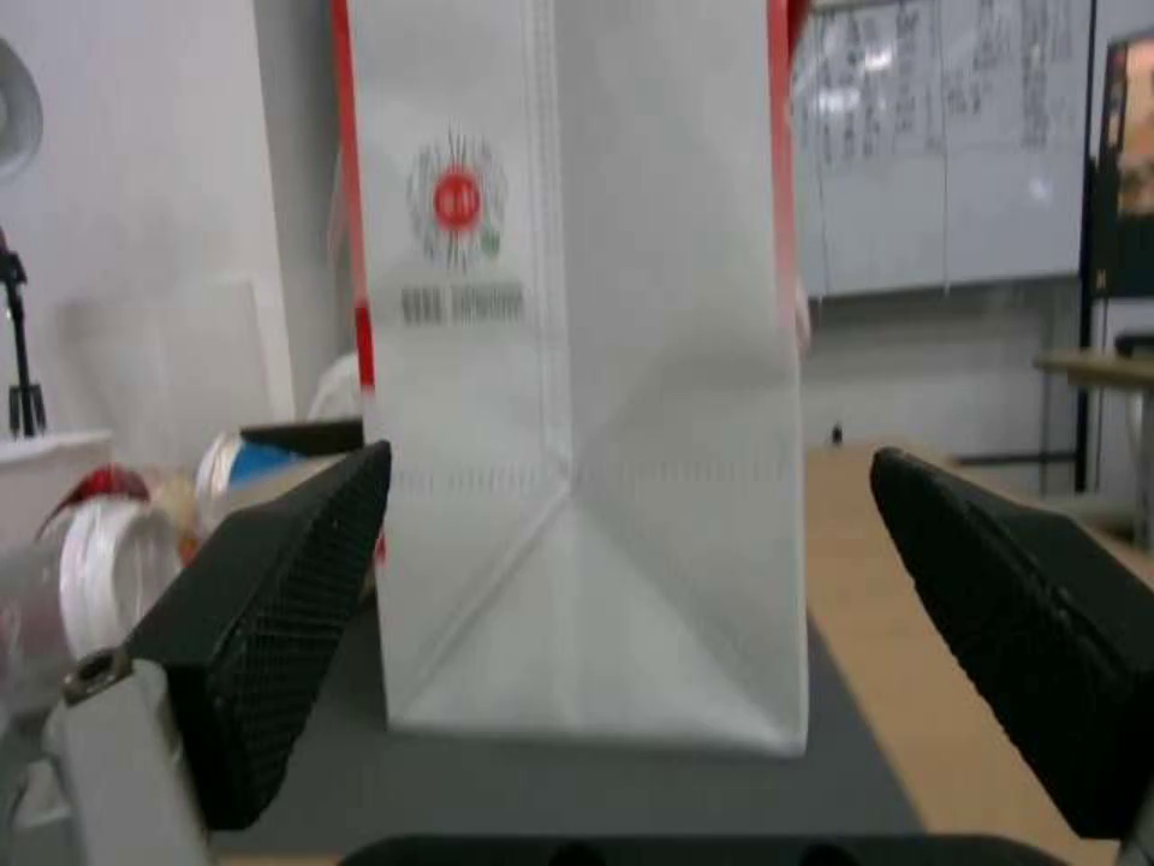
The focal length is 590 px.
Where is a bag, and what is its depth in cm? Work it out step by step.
Position in the image: (589, 397)
Edges: (363, 387), (800, 367)
Apparent span = √((800 - 363)² + (387 - 367)²) = 437 px
Actual span ≈ 18.4 cm
Depth = focal length × actual span / apparent span = 590 × 18.4 / 437 = 24.8 cm
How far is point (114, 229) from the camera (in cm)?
86.6
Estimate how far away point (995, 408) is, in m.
2.787
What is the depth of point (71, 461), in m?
0.589
